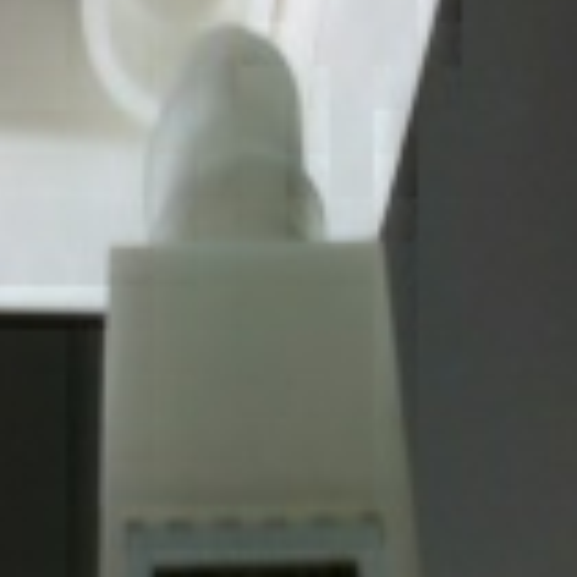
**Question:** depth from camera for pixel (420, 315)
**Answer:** about 23.9 centimeters

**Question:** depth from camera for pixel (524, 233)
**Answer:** about 23.3 centimeters

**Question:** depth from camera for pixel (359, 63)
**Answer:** about 15.9 centimeters

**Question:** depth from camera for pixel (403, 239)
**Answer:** about 22.5 centimeters

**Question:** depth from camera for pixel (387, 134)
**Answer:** about 16.8 centimeters

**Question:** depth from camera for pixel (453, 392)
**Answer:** about 25.7 centimeters

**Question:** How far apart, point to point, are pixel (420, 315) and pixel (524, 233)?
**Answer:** about 2.9 centimeters

